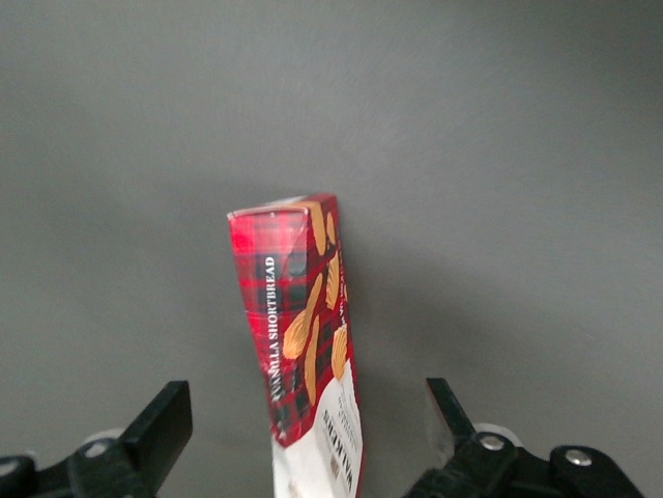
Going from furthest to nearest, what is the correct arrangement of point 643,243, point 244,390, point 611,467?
point 244,390 → point 643,243 → point 611,467

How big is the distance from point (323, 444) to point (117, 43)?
0.311 metres

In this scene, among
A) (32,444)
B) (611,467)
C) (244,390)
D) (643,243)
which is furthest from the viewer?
(32,444)

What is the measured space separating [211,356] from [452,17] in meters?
0.306

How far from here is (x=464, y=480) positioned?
0.084 metres

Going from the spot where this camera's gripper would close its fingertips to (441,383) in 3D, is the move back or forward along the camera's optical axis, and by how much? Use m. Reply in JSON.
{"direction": "back", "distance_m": 0.026}

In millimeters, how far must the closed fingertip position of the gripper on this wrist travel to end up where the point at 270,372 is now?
44

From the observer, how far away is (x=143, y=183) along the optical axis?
0.307 meters

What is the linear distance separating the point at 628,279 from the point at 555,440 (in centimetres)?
13.4

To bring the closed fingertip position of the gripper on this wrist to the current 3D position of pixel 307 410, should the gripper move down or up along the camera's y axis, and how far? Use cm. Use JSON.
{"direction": "down", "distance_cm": 3.4}

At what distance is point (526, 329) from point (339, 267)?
147 millimetres

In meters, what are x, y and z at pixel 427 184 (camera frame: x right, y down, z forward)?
(0.066, -0.050, 0.286)

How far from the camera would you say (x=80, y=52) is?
0.295 meters

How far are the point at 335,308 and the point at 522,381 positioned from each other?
15.6 cm

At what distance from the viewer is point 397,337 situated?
30.8cm

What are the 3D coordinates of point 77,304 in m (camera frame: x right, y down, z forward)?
(-0.213, 0.041, 0.331)

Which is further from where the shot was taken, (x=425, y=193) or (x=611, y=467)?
(x=425, y=193)

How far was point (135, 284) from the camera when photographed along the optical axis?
1.058ft

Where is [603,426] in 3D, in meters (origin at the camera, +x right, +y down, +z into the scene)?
(0.204, 0.131, 0.303)

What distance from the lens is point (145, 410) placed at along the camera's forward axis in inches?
4.89

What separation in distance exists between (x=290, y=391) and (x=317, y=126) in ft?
0.595

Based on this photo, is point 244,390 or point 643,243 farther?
point 244,390

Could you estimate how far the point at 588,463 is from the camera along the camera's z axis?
9.2cm

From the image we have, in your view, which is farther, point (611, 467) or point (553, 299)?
point (553, 299)

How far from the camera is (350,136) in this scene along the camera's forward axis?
0.938ft

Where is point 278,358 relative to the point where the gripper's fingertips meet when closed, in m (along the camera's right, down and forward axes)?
(-0.016, 0.000, 0.039)

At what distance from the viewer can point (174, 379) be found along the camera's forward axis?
33.4cm
